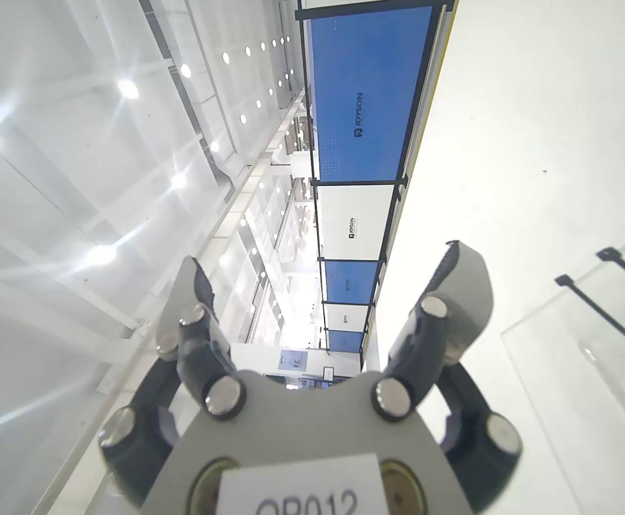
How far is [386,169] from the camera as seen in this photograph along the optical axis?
2.415m

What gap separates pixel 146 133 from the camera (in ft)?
16.988

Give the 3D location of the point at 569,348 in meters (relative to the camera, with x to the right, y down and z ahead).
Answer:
(0.164, 0.067, 0.142)

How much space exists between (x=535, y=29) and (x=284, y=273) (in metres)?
8.703

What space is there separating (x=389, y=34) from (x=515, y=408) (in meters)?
2.297

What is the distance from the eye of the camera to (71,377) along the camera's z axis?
3960mm

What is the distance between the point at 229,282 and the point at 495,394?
8018mm

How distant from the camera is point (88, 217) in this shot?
4.237 m

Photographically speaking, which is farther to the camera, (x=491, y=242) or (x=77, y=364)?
(x=77, y=364)

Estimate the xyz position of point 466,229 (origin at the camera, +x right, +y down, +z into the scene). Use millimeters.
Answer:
(183, -21, 270)

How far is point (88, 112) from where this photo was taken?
403.7 centimetres

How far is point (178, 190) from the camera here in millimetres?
6252

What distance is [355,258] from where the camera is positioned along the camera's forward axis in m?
3.364

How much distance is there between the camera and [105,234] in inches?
180.42

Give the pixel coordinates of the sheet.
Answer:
(561, 351)

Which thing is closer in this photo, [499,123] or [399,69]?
[499,123]

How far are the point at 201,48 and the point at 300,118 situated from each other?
475.7 centimetres

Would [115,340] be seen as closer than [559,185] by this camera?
No
